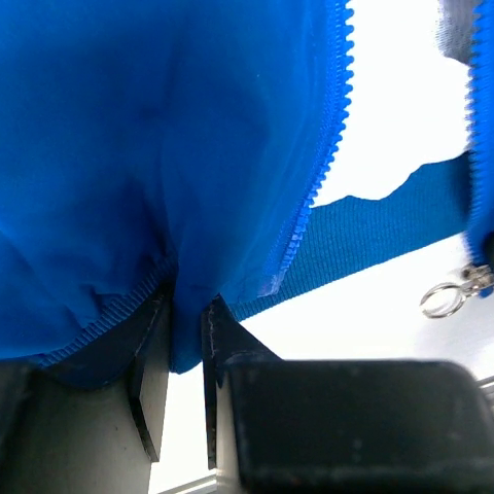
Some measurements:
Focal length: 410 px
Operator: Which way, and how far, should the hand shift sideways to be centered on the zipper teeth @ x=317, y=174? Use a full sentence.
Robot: Taken left-right from the claw, the zipper teeth @ x=317, y=174 is located 43mm to the right.
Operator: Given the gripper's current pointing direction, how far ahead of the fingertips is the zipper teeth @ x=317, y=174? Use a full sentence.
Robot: The zipper teeth @ x=317, y=174 lies ahead of the gripper tips, along the gripper axis, by 22mm.
